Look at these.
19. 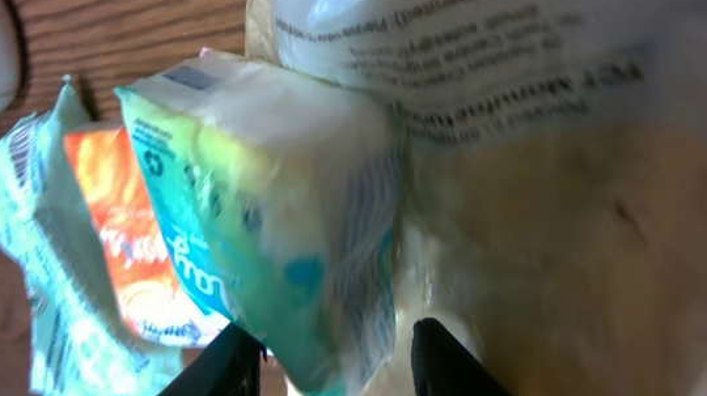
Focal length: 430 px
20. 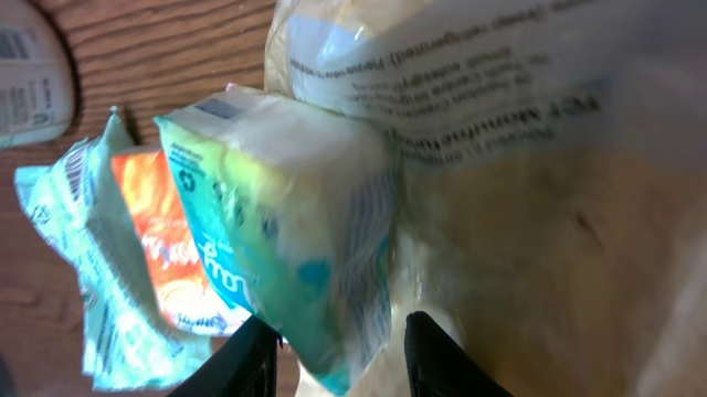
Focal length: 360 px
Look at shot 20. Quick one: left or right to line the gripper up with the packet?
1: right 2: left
2
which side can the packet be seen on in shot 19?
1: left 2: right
1
